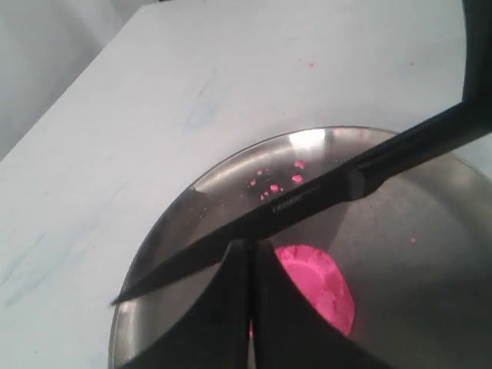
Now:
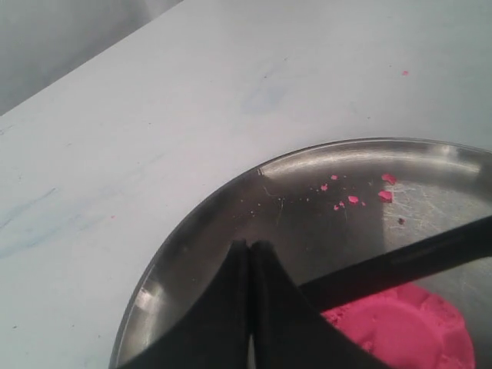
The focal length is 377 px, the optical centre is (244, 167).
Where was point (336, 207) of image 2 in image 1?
[262, 197]
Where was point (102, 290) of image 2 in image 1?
[97, 304]
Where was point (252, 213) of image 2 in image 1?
[201, 217]
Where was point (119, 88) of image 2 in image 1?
[80, 129]
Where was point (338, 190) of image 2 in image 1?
[263, 182]
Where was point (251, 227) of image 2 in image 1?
[201, 228]
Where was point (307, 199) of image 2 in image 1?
[241, 195]
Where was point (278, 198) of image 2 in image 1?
[219, 200]
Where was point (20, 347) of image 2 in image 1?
[45, 362]
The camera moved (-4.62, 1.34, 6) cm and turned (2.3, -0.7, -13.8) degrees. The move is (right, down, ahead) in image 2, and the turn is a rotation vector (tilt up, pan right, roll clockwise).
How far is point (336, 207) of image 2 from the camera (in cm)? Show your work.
Match in image 1: (262, 197)
Lens distortion: small
Corrected for the turn = (262, 197) rotated by (-2.3, 0.7, 13.8) degrees = (257, 216)
Disparity in x = 257 - 336 = -79 px
Pixels from centre = 257 - 244 = 13 px
Depth = (focal length * move right - pixels from centre * move ahead) / disparity = (377 * (-4.62) - 13 * 6) / (-79) = (-1741.74 - 78) / (-79) = -1819.74 / (-79) = 23.0 cm
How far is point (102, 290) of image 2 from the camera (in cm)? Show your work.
Match in image 1: (97, 304)
Lens distortion: small
Corrected for the turn = (97, 304) rotated by (-2.3, 0.7, 13.8) degrees = (70, 281)
Disparity in x = 70 - 102 = -32 px
Pixels from centre = 70 - 244 = -174 px
Depth = (focal length * move right - pixels from centre * move ahead) / disparity = (377 * (-4.62) - (-174) * 6) / (-32) = (-1741.74 - (-1044)) / (-32) = -697.74 / (-32) = 21.8 cm
